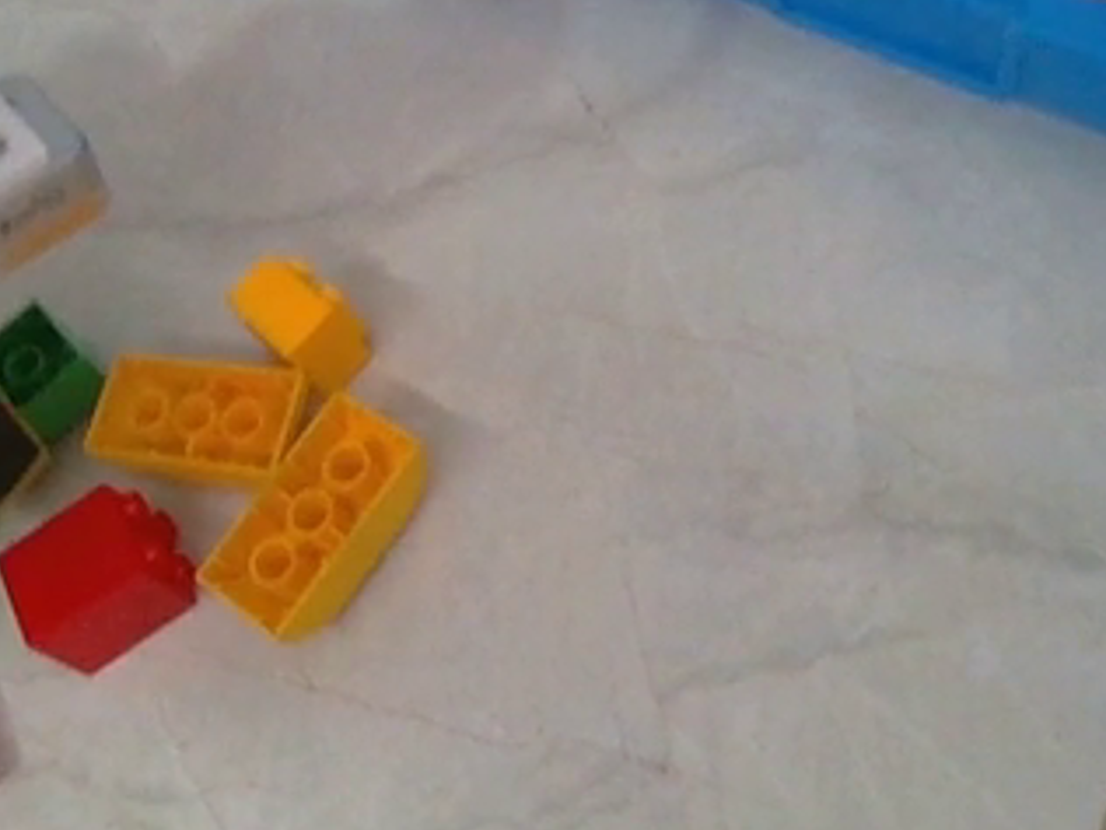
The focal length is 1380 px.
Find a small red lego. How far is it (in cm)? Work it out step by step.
Position in the image: (103, 576)
Opposite edges: (22, 629), (174, 528)
Apparent size = sqrt((174 - 22)^2 + (629 - 528)^2) = 182 px
Real size ≈ 4.8 cm
Distance from the camera = focal length * real size / apparent size = 1380 * 4.8 / 182 = 36.4 cm
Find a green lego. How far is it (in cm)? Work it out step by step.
Position in the image: (33, 362)
Opposite edges: (5, 330), (85, 422)
Apparent size = sqrt((85 - 5)^2 + (422 - 330)^2) = 122 px
Real size ≈ 3.7 cm
Distance from the camera = focal length * real size / apparent size = 1380 * 3.7 / 122 = 41.9 cm
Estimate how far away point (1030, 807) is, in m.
0.298
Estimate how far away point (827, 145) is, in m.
0.390
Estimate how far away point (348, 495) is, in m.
0.367
